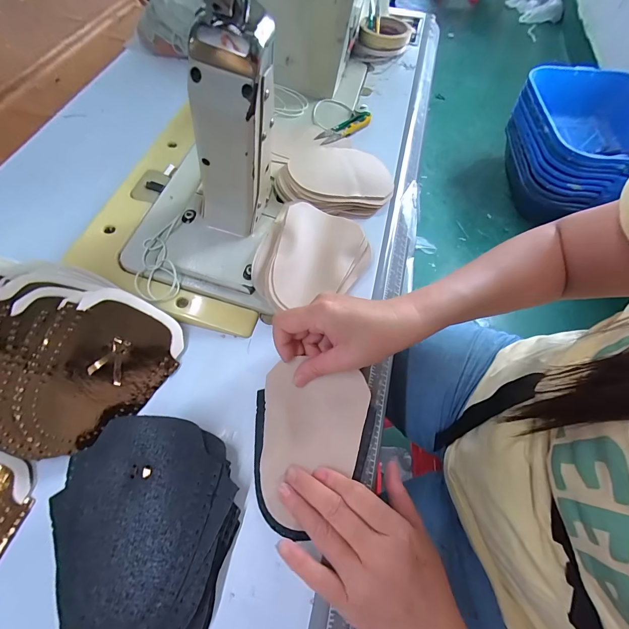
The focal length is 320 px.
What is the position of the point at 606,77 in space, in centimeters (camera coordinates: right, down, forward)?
(121.3, -98.5, 134.8)

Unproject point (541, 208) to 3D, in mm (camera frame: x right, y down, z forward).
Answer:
(919, -430, 1317)

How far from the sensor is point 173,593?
20.1cm

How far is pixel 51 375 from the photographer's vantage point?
0.819ft

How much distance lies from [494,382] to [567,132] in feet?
5.39

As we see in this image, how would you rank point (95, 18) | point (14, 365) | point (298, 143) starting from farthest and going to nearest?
1. point (95, 18)
2. point (298, 143)
3. point (14, 365)

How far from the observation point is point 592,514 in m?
0.21

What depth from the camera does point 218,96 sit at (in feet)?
0.79

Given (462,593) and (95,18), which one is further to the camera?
(95,18)

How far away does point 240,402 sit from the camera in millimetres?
287

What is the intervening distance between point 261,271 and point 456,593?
1.297 feet

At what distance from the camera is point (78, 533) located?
213mm

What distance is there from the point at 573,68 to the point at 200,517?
1.99 meters

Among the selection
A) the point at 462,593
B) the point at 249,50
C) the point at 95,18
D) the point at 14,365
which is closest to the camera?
the point at 249,50

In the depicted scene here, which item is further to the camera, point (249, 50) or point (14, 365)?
point (14, 365)

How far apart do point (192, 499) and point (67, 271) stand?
0.22 m

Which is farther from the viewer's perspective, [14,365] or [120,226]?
[120,226]

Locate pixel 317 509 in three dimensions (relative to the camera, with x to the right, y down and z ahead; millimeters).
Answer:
(2, 140, 233)

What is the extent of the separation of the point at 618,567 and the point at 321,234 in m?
0.34

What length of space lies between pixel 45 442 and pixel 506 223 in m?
1.63

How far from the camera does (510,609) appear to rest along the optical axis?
12.42 inches

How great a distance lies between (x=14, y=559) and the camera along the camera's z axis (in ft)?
0.75

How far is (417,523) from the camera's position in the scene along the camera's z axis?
0.25 m
